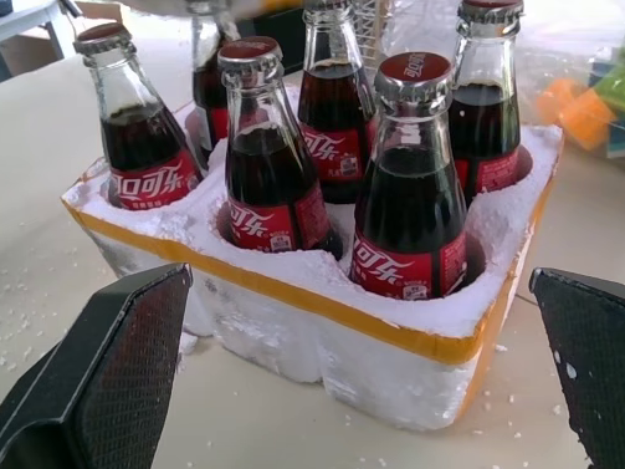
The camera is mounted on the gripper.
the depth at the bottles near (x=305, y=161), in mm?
231 mm

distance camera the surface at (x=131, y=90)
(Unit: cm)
25.2 cm

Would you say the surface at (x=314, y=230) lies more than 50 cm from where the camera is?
no

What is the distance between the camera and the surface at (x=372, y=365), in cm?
21.6 cm

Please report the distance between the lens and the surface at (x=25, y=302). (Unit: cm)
37.4 cm

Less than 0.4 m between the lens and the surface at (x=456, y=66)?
yes

